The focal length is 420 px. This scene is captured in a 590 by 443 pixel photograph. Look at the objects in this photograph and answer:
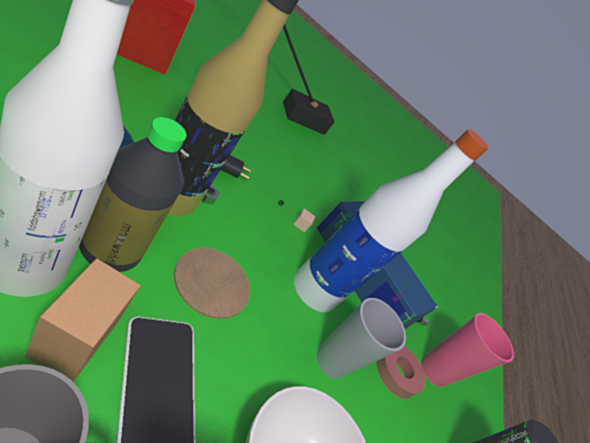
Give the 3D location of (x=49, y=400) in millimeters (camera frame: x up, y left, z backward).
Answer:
(-120, 165, -283)

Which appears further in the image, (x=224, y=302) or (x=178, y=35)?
(x=178, y=35)

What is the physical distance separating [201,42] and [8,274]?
2.304ft

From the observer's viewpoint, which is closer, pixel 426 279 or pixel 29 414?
pixel 29 414

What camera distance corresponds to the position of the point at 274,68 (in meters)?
1.046

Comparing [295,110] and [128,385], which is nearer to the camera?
[128,385]

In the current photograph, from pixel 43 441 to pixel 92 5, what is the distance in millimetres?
309

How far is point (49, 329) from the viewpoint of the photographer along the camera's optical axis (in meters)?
0.324

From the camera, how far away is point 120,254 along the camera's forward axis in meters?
0.433

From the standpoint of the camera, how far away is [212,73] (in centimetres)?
43.7

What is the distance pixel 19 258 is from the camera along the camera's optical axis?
1.145ft

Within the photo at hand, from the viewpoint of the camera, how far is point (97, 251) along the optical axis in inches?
16.98

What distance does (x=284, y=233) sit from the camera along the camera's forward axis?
657 mm

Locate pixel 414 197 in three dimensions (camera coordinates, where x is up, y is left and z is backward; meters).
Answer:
(0.027, -0.133, -0.471)

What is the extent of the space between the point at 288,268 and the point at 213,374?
0.207 m

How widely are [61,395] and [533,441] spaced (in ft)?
1.510

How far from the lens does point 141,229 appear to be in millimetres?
412
